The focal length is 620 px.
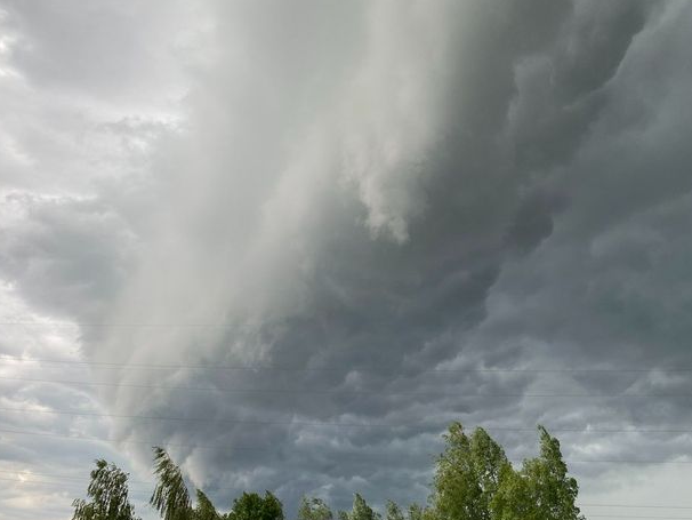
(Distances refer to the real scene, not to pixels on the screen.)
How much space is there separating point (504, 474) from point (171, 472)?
3887 centimetres

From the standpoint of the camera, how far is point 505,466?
211 feet

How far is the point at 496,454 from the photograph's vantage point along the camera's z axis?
6952 cm

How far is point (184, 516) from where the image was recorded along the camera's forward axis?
7219cm

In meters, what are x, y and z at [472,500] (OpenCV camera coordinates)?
(13.71, 26.25, 65.59)

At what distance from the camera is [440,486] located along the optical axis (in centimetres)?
6626

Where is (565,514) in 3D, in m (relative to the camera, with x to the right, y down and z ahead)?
(20.63, 24.10, 56.37)

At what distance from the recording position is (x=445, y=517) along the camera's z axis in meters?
64.8

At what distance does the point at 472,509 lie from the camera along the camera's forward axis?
65.4 m

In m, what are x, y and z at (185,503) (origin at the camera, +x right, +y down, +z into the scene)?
(-18.88, 29.08, 73.03)

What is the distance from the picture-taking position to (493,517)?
57.8 meters

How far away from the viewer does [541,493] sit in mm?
57175

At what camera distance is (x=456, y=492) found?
65.1 m

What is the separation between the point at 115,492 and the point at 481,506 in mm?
41113
